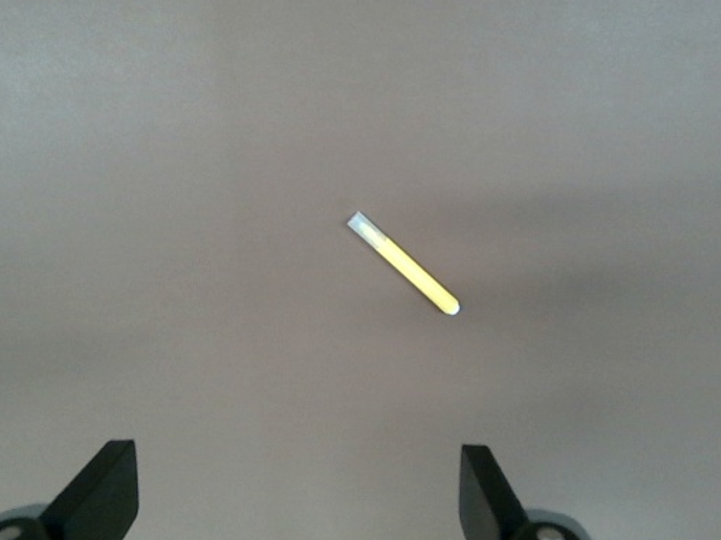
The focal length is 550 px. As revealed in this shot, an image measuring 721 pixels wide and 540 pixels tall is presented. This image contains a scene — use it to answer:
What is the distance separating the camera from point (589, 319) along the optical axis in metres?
0.543

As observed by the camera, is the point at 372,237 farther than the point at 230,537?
No

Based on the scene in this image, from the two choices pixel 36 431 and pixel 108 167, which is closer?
pixel 108 167

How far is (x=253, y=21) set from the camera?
44.0cm

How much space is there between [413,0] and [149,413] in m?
0.446

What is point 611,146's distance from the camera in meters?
0.497

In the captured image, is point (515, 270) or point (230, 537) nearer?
point (515, 270)

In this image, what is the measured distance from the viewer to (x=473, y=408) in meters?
0.559

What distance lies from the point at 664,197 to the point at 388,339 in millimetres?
289

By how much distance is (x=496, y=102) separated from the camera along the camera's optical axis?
0.477m

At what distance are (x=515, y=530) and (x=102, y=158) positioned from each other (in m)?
0.452

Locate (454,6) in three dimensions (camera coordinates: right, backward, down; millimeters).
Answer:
(78, -452, -219)

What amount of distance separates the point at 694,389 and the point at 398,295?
32.9cm

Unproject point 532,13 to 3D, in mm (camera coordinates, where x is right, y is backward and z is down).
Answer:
(145, -459, -216)

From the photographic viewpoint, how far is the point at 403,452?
0.566 meters

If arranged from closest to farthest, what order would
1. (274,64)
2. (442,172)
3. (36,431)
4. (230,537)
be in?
(274,64) < (442,172) < (36,431) < (230,537)

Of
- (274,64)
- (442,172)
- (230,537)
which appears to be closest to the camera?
(274,64)

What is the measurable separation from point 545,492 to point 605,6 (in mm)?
479

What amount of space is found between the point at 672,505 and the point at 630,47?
48.4cm

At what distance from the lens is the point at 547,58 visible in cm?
47.1

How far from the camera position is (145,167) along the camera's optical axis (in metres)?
0.464

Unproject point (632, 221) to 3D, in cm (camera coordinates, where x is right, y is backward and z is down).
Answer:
(25.3, -51.9, -4.5)

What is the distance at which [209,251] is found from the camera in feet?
1.606
